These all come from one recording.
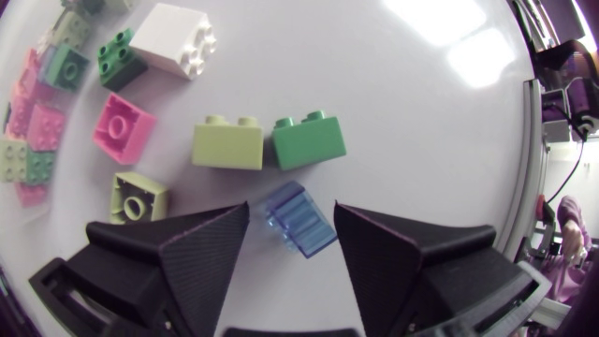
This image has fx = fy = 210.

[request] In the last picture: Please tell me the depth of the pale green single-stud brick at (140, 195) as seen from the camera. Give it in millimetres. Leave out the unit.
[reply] 93
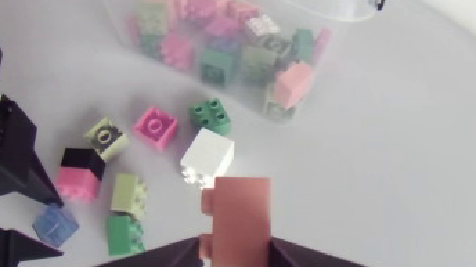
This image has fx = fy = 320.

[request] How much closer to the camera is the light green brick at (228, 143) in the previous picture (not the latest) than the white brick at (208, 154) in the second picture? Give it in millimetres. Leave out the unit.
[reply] 173
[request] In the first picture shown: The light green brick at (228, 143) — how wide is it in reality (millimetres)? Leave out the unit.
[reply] 20
